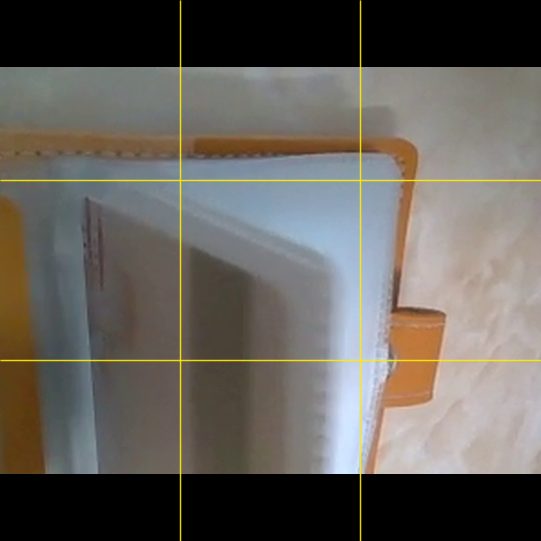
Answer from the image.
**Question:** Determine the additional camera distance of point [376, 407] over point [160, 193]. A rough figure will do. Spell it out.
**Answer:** four centimetres

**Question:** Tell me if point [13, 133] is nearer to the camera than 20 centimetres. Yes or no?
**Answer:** yes

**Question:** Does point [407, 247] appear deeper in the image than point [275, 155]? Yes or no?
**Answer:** yes

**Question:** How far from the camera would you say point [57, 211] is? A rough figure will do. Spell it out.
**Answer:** eleven centimetres

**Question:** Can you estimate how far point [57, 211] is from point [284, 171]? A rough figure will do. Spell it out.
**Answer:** four centimetres

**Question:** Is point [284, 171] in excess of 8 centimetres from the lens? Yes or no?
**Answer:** yes

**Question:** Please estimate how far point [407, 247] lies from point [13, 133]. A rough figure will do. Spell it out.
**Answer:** ten centimetres

